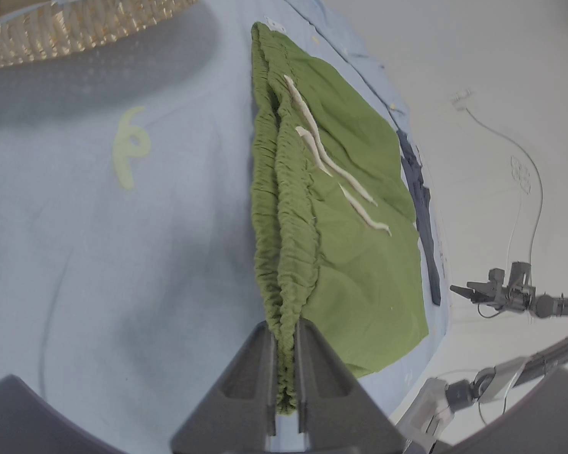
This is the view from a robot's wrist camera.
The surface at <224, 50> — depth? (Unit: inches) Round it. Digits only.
6
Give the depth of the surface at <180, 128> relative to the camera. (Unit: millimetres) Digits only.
112
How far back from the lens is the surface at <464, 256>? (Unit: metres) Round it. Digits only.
0.78
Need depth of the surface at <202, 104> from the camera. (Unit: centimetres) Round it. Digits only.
13
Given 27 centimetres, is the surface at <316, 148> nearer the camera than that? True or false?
True.
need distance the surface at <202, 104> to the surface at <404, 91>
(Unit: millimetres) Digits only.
1870
